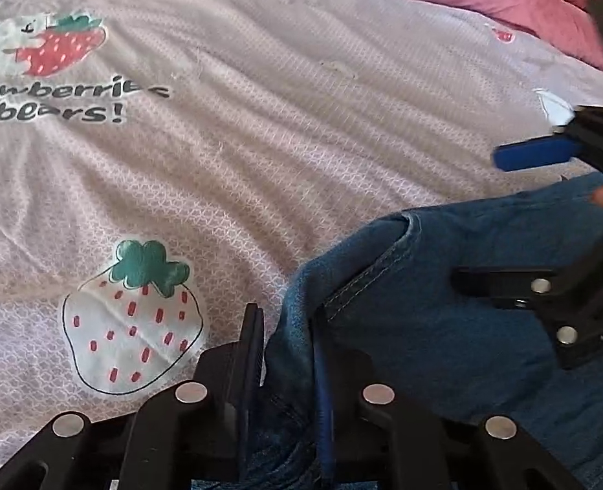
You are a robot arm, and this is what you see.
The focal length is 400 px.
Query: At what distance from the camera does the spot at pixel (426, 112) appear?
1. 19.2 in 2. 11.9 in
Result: 2
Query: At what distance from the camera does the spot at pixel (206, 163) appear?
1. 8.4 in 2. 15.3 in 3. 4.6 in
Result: 1
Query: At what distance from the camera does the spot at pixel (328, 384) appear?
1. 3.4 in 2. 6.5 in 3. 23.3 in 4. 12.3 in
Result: 1
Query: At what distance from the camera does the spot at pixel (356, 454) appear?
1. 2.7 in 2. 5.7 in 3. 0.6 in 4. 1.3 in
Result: 1
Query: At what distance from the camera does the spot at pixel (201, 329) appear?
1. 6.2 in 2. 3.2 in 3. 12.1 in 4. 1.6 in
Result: 1
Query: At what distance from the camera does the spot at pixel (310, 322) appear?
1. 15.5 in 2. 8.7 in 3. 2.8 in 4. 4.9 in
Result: 4
